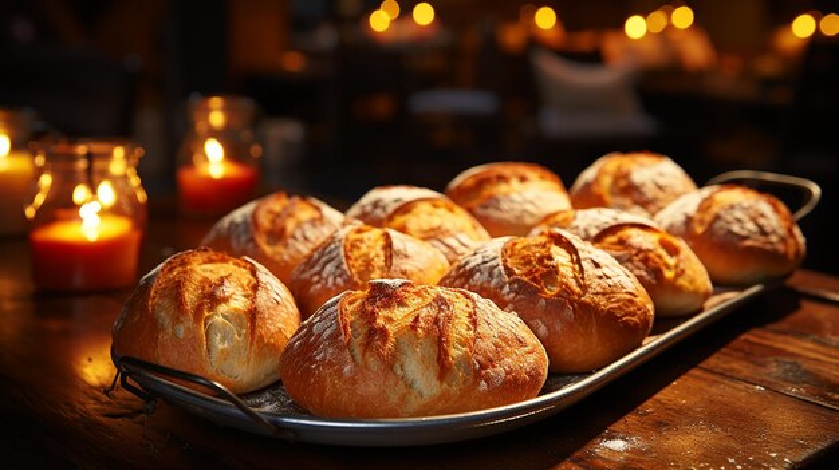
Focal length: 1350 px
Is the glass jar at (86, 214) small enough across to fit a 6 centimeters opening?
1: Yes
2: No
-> 2
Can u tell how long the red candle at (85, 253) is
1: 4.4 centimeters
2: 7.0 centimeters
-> 2
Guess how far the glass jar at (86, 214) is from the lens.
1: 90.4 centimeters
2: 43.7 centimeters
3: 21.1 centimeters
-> 1
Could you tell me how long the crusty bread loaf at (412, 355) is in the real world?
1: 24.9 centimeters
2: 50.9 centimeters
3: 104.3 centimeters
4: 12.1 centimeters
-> 4
